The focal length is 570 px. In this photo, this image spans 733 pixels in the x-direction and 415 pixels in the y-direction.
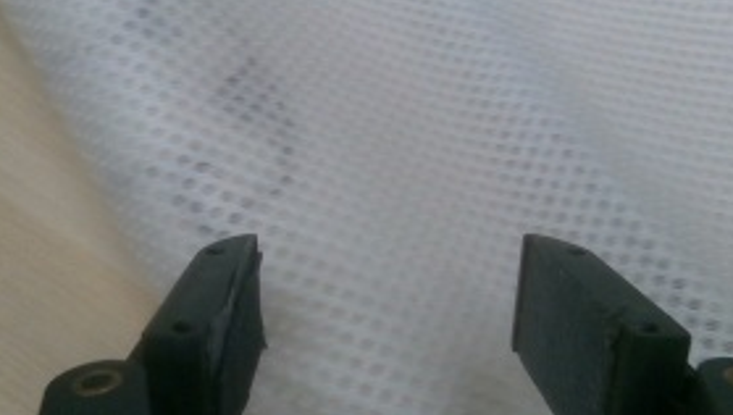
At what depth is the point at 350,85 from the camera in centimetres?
16.9

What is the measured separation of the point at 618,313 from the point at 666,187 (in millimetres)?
104

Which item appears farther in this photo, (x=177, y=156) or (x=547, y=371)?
(x=177, y=156)

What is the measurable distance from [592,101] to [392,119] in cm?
5.9

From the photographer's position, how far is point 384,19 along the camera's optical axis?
0.590 feet

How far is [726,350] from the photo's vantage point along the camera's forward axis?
5.00 inches

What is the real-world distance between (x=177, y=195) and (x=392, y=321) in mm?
64

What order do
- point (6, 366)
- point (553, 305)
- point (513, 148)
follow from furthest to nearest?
1. point (513, 148)
2. point (6, 366)
3. point (553, 305)

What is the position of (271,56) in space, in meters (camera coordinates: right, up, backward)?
(-0.028, 0.044, -0.168)

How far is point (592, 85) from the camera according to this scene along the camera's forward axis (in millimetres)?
175

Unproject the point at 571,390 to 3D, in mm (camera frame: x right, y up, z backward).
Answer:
(29, -26, -81)

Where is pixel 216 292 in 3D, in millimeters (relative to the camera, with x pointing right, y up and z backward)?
(-21, -12, -78)

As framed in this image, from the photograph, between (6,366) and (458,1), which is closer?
(6,366)

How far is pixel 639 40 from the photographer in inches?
7.11

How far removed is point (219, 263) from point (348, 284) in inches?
2.09

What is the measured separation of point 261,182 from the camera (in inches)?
5.80

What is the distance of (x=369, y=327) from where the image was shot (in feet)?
0.449

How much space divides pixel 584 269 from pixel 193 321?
0.184ft

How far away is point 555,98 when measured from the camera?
171 mm

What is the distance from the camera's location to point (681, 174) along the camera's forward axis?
0.164m

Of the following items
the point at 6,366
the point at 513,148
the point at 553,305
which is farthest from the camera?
the point at 513,148

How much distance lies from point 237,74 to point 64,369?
0.297 ft

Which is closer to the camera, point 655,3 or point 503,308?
point 503,308
